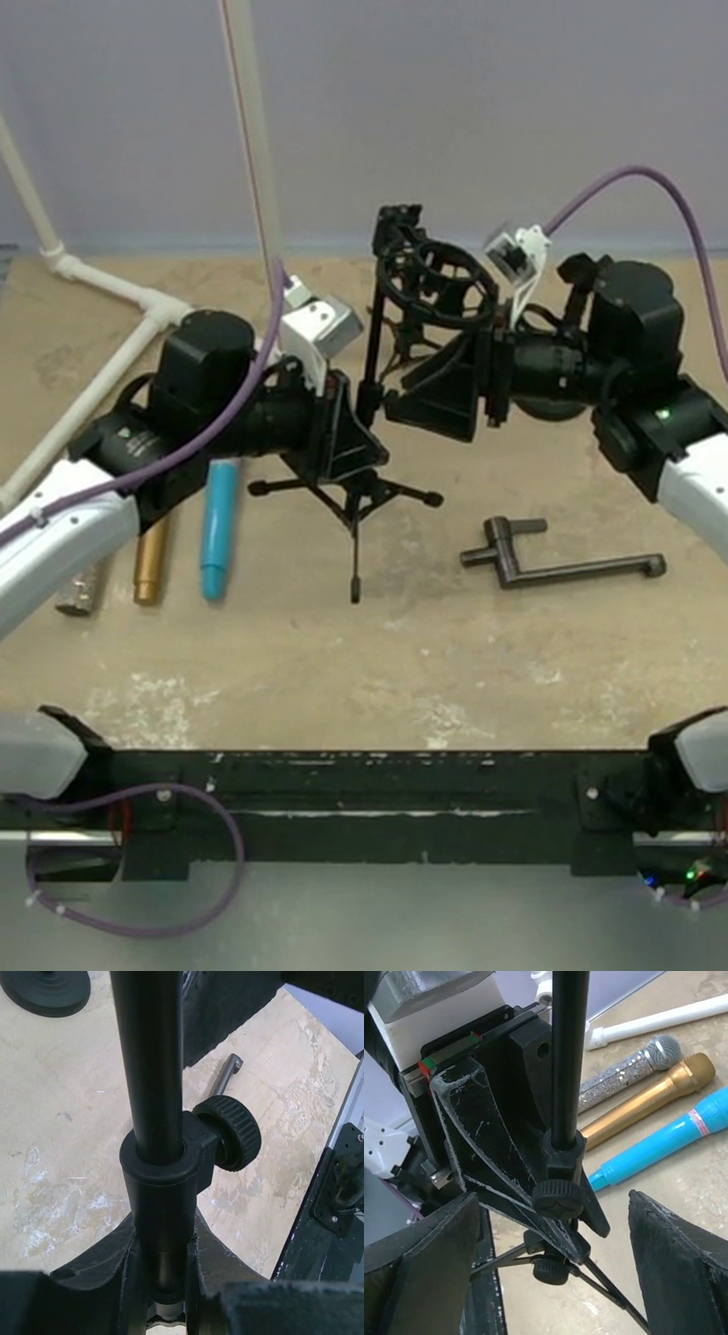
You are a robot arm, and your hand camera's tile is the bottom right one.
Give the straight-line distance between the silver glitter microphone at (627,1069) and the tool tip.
The gap is 435 millimetres.

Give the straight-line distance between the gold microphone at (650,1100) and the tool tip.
The gap is 391 millimetres.

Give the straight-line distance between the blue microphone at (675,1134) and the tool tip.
The gap is 345 millimetres.

